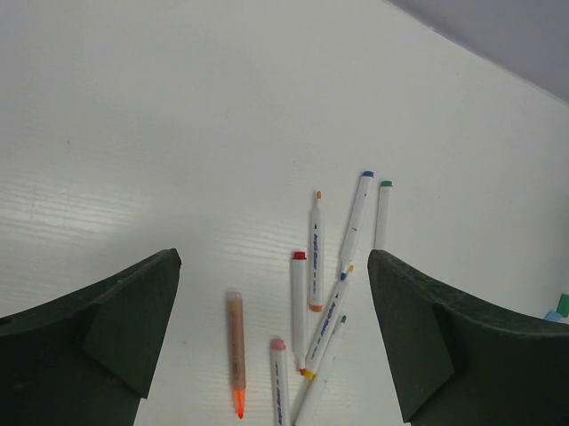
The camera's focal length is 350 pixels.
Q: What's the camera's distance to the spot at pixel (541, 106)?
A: About 47.2 cm.
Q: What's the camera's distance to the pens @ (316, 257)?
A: About 32.3 cm.
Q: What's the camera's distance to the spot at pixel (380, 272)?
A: About 13.2 cm.
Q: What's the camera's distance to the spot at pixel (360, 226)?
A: About 34.2 cm.
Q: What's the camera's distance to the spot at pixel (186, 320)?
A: About 28.1 cm.
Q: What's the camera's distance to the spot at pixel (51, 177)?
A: About 24.9 cm.
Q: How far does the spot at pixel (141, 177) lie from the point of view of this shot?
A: About 27.3 cm.
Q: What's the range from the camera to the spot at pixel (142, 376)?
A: About 11.2 cm.
